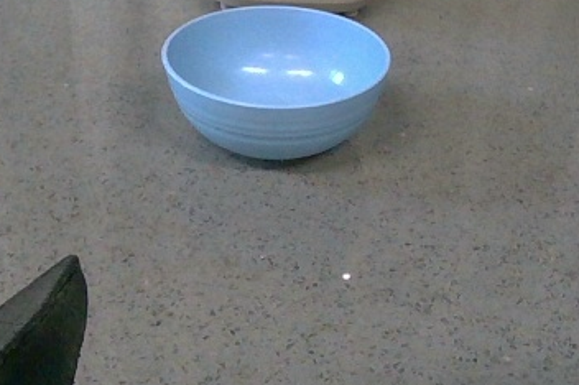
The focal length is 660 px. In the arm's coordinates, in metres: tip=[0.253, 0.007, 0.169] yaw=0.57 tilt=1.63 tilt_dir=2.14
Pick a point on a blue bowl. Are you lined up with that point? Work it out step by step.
Blue bowl: pixel (277, 81)
Spot straight below the gripper: below the picture
Error right in the picture ≈ -0.016 m
Error up in the picture ≈ 0.340 m
Picture right, in the arm's axes = (cos(yaw), sin(yaw)) = (cos(0.57), sin(0.57)) = (0.842, 0.540)
Picture up, in the arm's axes = (-sin(yaw), cos(yaw)) = (-0.540, 0.842)
Move = error right × picture right + error up × picture up = -0.016 × (0.842, 0.540) + 0.340 × (-0.540, 0.842) = (-0.197, 0.278) m
New position = tip + move = (0.253, 0.007) + (-0.197, 0.278) = (0.056, 0.285) m
Distance to move = √((-0.197)² + 0.278²) = 0.341 m
Lined up (within 0.02 m)? 0.341 ≥ 0.02, so no
